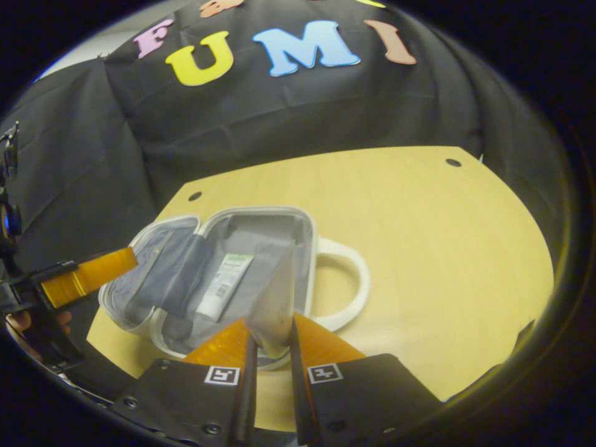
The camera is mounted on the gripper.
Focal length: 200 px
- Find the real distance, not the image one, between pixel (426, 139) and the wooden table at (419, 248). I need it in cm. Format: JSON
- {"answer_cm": 63.2}
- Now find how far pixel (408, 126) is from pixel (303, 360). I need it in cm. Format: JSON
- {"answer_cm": 84.0}
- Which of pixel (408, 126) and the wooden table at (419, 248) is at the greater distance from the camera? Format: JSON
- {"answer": "pixel (408, 126)"}
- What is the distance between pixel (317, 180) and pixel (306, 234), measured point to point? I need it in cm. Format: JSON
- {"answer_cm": 24.9}
